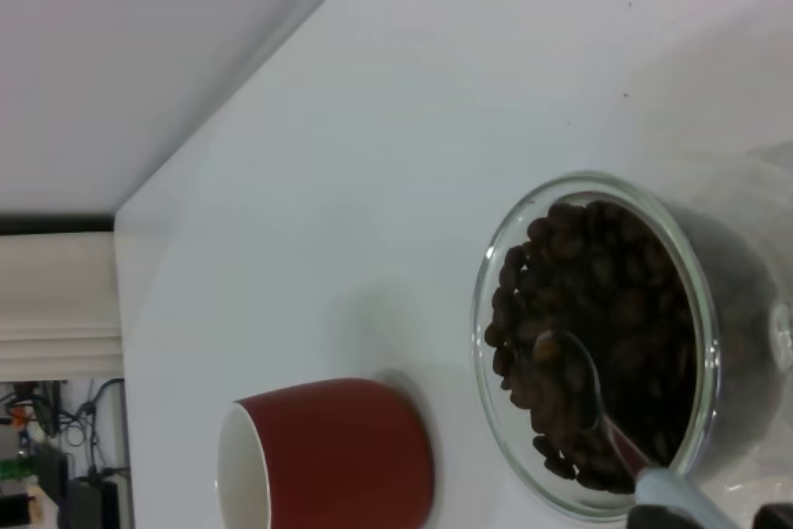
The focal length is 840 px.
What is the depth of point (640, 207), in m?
0.196
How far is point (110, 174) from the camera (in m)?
0.798
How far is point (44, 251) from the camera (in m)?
0.939
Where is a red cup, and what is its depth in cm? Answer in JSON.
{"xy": [325, 462], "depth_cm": 37.6}
